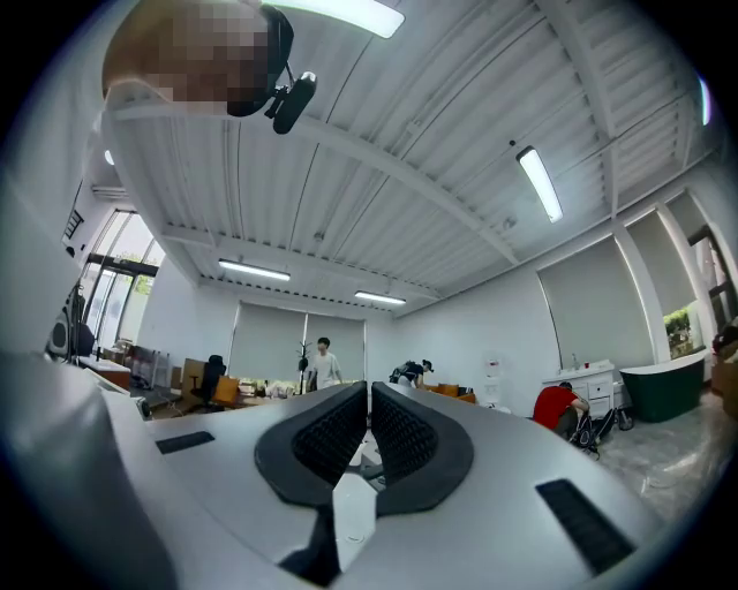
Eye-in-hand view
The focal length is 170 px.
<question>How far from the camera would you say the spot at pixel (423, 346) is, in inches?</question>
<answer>In camera coordinates, the spot at pixel (423, 346) has a depth of 164.6 in.</answer>
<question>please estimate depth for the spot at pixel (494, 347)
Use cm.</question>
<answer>In this image, the depth of the spot at pixel (494, 347) is roughly 269.6 cm.</answer>
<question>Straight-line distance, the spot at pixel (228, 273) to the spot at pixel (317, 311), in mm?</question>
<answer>The vector from the spot at pixel (228, 273) to the spot at pixel (317, 311) has a length of 2280 mm.</answer>
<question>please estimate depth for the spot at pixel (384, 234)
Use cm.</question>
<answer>Seen from the camera, the spot at pixel (384, 234) lies at a depth of 222.4 cm.</answer>
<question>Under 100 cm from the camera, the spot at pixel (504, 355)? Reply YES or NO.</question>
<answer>NO</answer>
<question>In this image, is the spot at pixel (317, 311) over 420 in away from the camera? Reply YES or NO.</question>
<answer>NO</answer>
